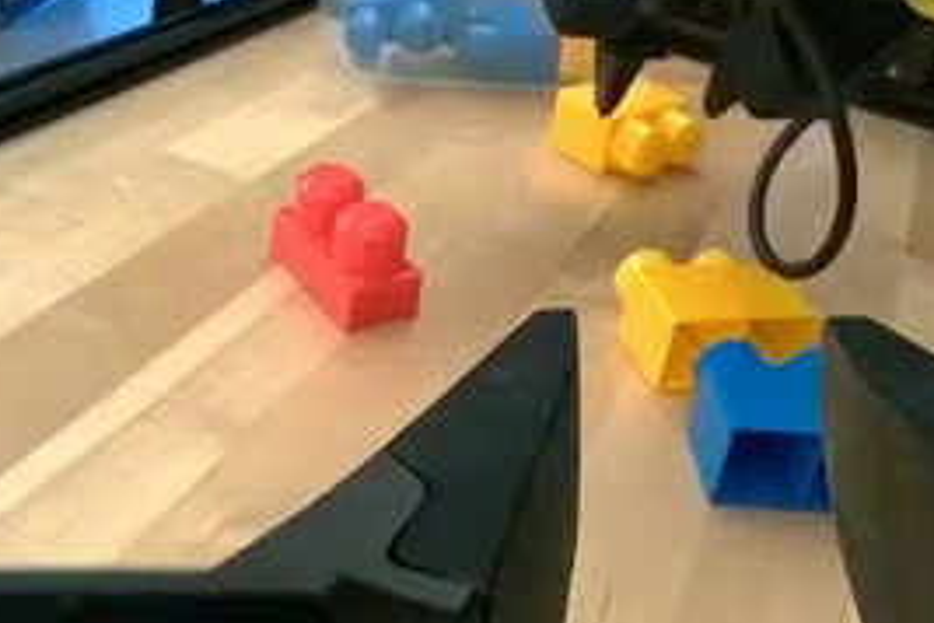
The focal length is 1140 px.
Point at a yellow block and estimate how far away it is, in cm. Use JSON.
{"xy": [641, 141], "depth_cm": 57.2}
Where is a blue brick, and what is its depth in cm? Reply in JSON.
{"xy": [757, 404], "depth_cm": 36.7}
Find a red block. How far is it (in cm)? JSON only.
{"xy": [337, 232], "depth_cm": 41.8}
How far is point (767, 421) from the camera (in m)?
0.358
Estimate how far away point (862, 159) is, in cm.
66.9
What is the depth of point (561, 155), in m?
0.595
